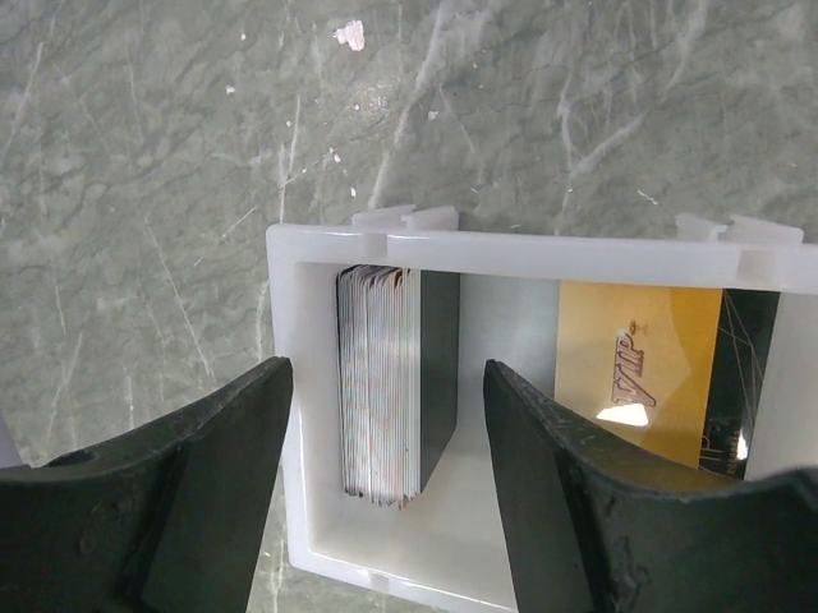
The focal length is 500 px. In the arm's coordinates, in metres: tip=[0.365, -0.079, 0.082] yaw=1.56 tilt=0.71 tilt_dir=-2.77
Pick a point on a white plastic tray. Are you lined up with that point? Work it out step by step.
White plastic tray: at (436, 552)
Spot straight below the gripper: (436, 347)
Gap right in the image: about 0.006 m
Gap up in the image: about -0.068 m
Image right, in the arm's axes = (cos(yaw), sin(yaw)) = (cos(1.56), sin(1.56)) = (0.011, 1.000)
Image up, in the arm's axes = (-sin(yaw), cos(yaw)) = (-1.000, 0.011)
Move = gap right * image right + gap up * image up = 0.006 * (0.011, 1.000) + (-0.068) * (-1.000, 0.011) = (0.068, 0.005) m
Goal = tip + move = (0.365, -0.079) + (0.068, 0.005) = (0.433, -0.074) m
Distance to move = sqrt(0.068^2 + 0.005^2) = 0.068 m
Lined up (within 0.02 m)? 0.068 >= 0.02, so no
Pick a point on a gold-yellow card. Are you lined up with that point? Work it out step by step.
Gold-yellow card: at (634, 344)
Spot straight below the gripper: (436, 347)
Gap right in the image: about 0.066 m
Gap up in the image: about -0.002 m
Image right, in the arm's axes = (cos(yaw), sin(yaw)) = (cos(1.56), sin(1.56)) = (0.011, 1.000)
Image up, in the arm's axes = (-sin(yaw), cos(yaw)) = (-1.000, 0.011)
Move = gap right * image right + gap up * image up = 0.066 * (0.011, 1.000) + (-0.002) * (-1.000, 0.011) = (0.003, 0.066) m
Goal = tip + move = (0.365, -0.079) + (0.003, 0.066) = (0.368, -0.013) m
Distance to move = sqrt(0.003^2 + 0.066^2) = 0.066 m
Lined up (within 0.02 m)? 0.066 >= 0.02, so no
